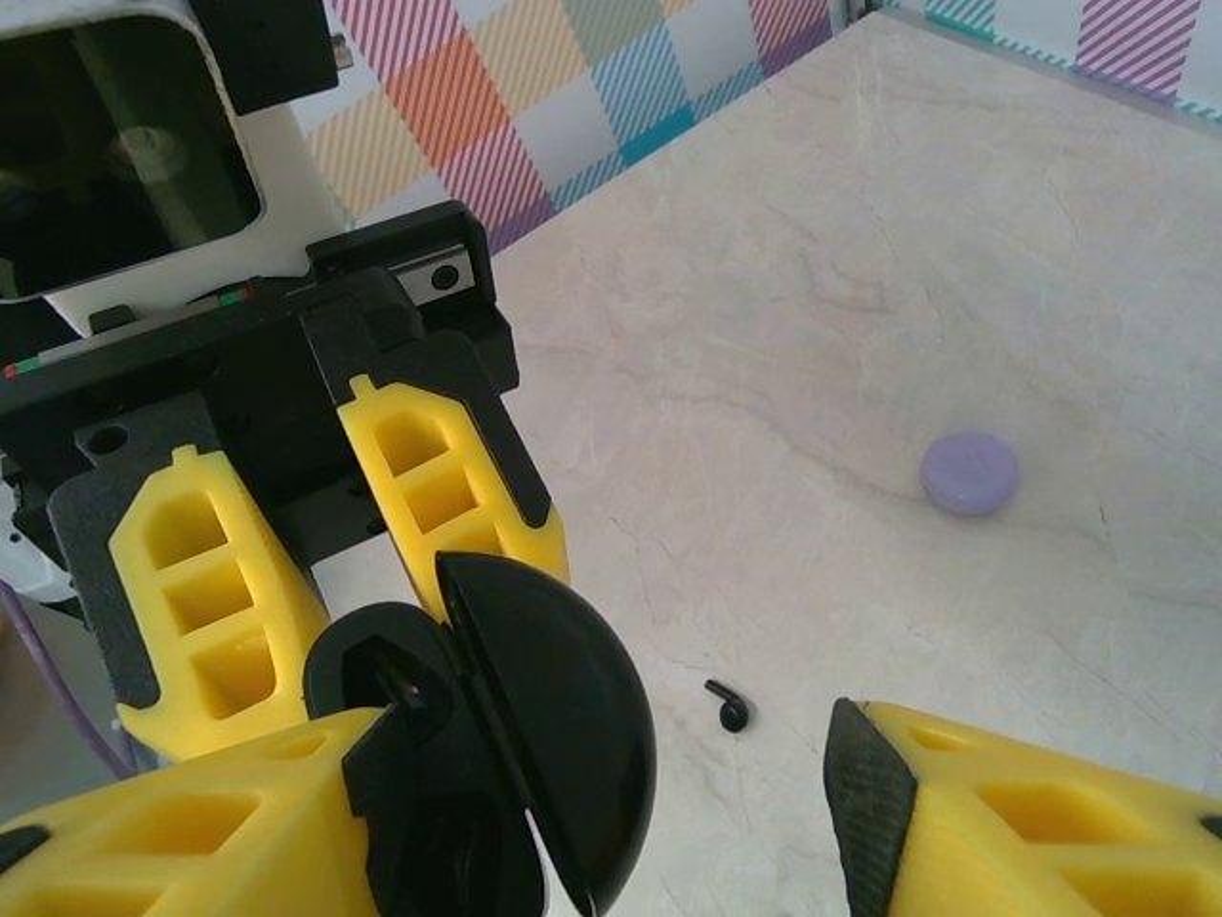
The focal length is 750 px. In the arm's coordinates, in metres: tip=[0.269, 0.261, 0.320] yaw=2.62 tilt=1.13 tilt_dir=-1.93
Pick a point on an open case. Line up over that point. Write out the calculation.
Open case: pixel (518, 747)
Spot straight below the gripper: (623, 752)
Offset right in the image ≈ -0.013 m
Offset up in the image ≈ 0.000 m
Image right, in the arm's axes = (cos(yaw), sin(yaw)) = (cos(2.62), sin(2.62)) = (-0.867, 0.498)
Image up, in the arm's axes = (-sin(yaw), cos(yaw)) = (-0.498, -0.867)
Move = offset right × image right + offset up × image up = -0.013 × (-0.867, 0.498) + 0.000 × (-0.498, -0.867) = (0.011, -0.006) m
Target = tip + move = (0.269, 0.261) + (0.011, -0.006) = (0.280, 0.255) m
Distance to move = √(0.011² + (-0.006)²) = 0.013 m
Lined up to begin with (within 0.02 m)? 0.013 < 0.02, so yes
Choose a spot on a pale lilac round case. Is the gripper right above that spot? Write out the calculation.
Pale lilac round case: pixel (972, 472)
Spot straight below the gripper: (623, 752)
Offset right in the image ≈ 0.114 m
Offset up in the image ≈ 0.213 m
Image right, in the arm's axes = (cos(yaw), sin(yaw)) = (cos(2.62), sin(2.62)) = (-0.867, 0.498)
Image up, in the arm's axes = (-sin(yaw), cos(yaw)) = (-0.498, -0.867)
Move = offset right × image right + offset up × image up = 0.114 × (-0.867, 0.498) + 0.213 × (-0.498, -0.867) = (-0.205, -0.128) m
Target = tip + move = (0.269, 0.261) + (-0.205, -0.128) = (0.064, 0.133) m
Distance to move = √((-0.205)² + (-0.128)²) = 0.242 m
Lined up (within 0.02 m)? 0.242 ≥ 0.02, so no
